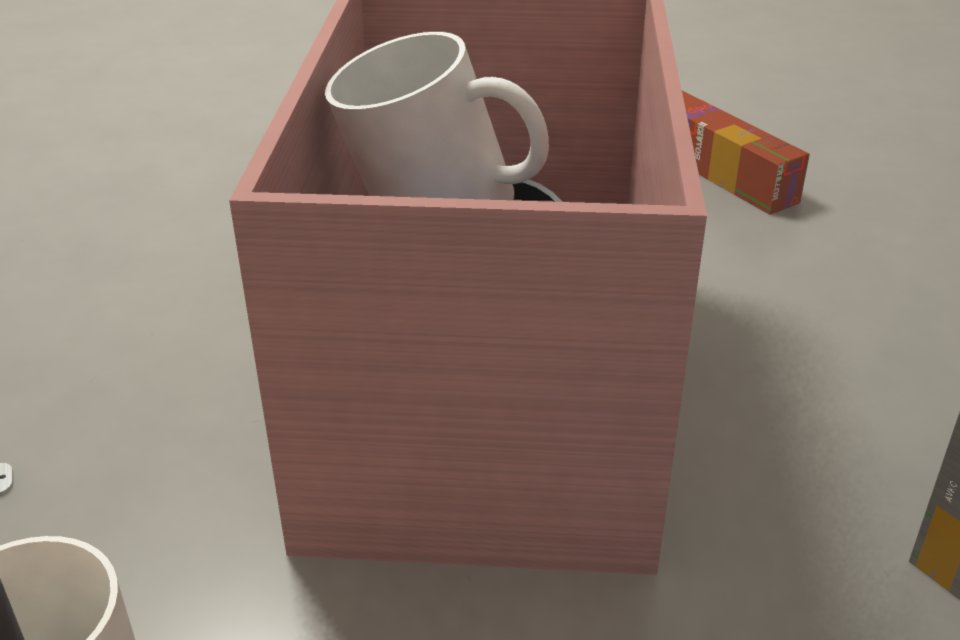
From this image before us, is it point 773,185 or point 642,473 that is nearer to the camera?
point 642,473

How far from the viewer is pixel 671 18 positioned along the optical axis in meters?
1.25

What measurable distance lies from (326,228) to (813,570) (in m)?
0.32

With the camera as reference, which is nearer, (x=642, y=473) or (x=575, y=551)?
(x=642, y=473)

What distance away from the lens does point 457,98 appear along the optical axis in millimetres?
553

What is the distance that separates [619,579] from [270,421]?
0.20 meters

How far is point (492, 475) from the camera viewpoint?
53.1cm

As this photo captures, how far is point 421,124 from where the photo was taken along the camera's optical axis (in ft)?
1.80

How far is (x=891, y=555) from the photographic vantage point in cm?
57.6

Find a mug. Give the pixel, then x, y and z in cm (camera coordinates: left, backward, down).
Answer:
[429, 121], at (2.6, -54.8, -10.2)

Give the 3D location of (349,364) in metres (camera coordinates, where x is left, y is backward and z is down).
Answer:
(0.061, -0.496, 0.021)

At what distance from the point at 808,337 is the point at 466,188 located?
0.973 feet

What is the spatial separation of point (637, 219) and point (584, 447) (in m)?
0.13

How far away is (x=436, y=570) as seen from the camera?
0.57 m

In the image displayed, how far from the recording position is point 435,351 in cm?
48.8

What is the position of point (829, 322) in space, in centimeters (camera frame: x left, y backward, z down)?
(-24.7, -75.1, 0.2)

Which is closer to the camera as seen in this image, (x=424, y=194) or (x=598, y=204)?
(x=598, y=204)

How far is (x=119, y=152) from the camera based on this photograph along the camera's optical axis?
97.1 cm
